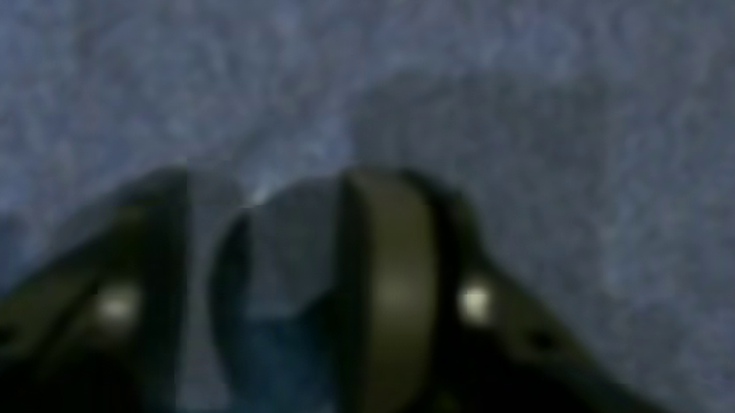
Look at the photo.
Question: What's the distance to the surface at [207, 355] from the camera position? A rough figure will do. Don't use digits.
Answer: twelve centimetres

Question: Let me know the depth of the surface at [368, 151]. A rough figure will do. Don't use digits.
Answer: twelve centimetres

Question: Identify the one closer to the camera: the surface at [603, 316] or the surface at [56, 78].
Answer: the surface at [56, 78]

Question: How far off is the surface at [633, 42] from whoever took this picture? A rough figure will do. Don't use digits.
Answer: thirteen centimetres

Question: The surface at [558, 74] is how far from the camera? A rough figure will do. Don't use digits.
Answer: thirteen centimetres

Question: How far into the scene is the surface at [428, 144], counting from the camera? A rough figure will do. Don't use digits.
Answer: thirteen centimetres

Question: How far apart, point to point, are the surface at [633, 42] and the surface at [56, 78]? A rough figure will do. Don't use digits.
Answer: nine centimetres

